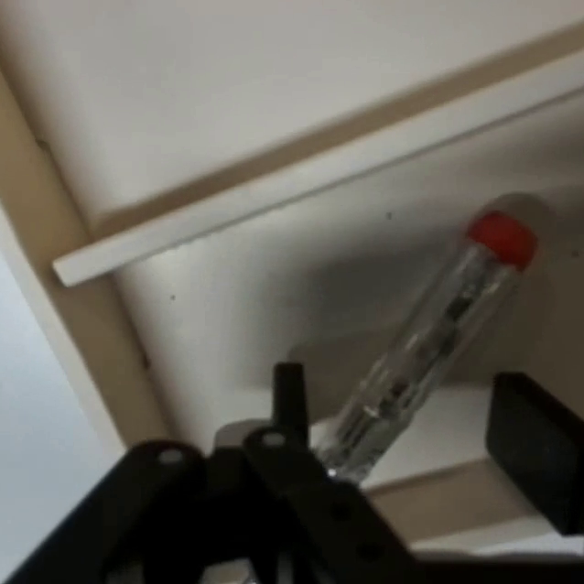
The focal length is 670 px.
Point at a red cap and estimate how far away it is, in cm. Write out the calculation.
Position in the image: (495, 230)
Edge pixels: (477, 218), (533, 256)
Size in pixels = sqrt((533 - 477)^2 + (256 - 218)^2) = 68 px
Physical size: about 1.5 cm
Depth = focal length * physical size / size in pixels = 670 * 1.5 / 68 = 14.8 cm
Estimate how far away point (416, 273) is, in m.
0.16
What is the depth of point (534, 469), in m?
0.14
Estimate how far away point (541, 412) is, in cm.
14.1
